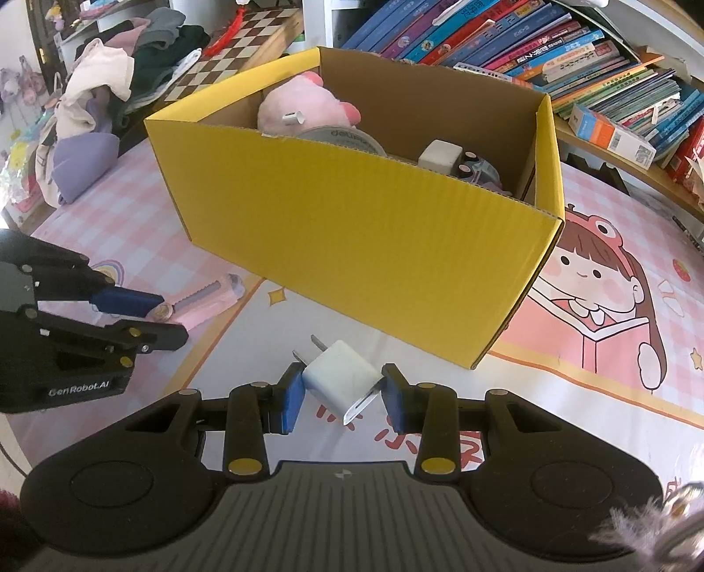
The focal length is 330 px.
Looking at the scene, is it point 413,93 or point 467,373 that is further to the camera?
point 413,93

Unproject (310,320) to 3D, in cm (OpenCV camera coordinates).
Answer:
(-2.0, 1.7, 21.1)

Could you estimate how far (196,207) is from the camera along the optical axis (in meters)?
0.208

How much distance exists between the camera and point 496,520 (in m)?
0.040

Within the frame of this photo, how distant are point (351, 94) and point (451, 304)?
0.862 ft

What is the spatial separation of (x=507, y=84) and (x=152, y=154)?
440 mm

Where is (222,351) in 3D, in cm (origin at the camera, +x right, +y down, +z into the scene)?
(-7.5, 3.7, 19.8)

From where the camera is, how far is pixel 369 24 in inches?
16.15

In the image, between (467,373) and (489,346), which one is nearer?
(489,346)

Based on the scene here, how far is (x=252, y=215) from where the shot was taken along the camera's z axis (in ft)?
0.594

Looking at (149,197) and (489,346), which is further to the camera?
(149,197)

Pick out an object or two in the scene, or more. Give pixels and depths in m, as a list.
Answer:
- box (361, 242): 0.152 m
- pink plush (304, 106): 0.208 m
- white charger plug (339, 374): 0.132 m

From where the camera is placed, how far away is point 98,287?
0.160 metres

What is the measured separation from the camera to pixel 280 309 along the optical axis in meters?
0.216

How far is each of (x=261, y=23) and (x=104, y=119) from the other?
0.308 m

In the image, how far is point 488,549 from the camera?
1.35 inches

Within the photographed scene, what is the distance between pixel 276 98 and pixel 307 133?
5.6cm

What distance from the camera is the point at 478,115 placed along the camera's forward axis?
25.0 cm
